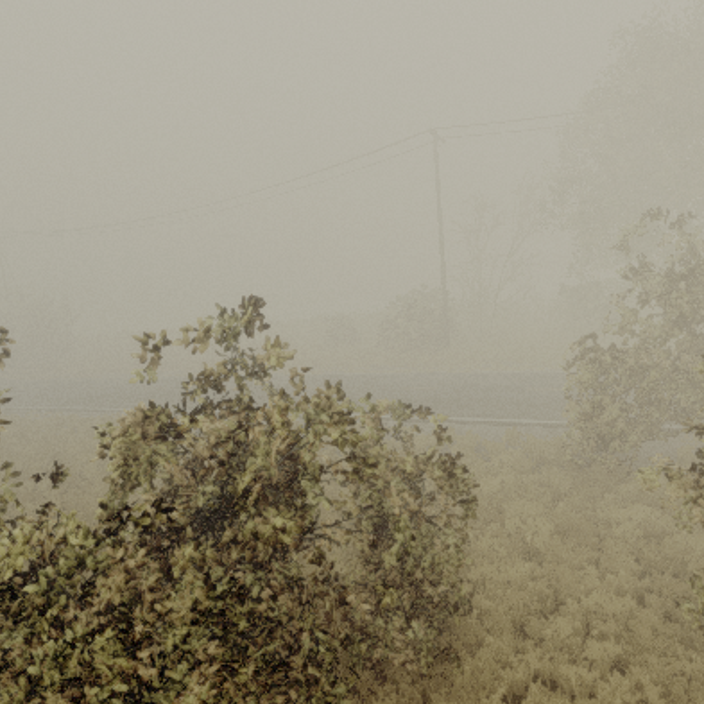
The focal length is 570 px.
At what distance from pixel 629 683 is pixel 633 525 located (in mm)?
4377

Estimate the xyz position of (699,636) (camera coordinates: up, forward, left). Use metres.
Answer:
(-4.25, 9.01, -5.06)

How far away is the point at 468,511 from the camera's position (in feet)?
28.0

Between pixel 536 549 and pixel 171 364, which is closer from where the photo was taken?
pixel 536 549

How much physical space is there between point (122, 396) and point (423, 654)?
85.5ft

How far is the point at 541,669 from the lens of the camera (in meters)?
8.39

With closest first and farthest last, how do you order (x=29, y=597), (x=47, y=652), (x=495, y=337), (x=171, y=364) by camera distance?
(x=29, y=597) → (x=47, y=652) → (x=495, y=337) → (x=171, y=364)

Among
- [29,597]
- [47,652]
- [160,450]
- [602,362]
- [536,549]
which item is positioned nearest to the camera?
[29,597]

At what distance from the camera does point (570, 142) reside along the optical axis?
30.7 meters

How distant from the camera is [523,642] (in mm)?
9458

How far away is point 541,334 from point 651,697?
101ft

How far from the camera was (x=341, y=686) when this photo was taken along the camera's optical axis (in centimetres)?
651

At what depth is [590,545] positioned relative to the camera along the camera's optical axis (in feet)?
38.0

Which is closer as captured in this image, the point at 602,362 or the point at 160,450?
the point at 160,450

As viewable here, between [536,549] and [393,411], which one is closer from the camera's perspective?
[393,411]

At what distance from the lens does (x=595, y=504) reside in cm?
1353

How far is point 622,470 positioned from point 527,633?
23.5ft

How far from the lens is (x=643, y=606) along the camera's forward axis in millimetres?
10217

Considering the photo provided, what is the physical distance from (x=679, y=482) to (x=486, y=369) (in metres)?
20.7
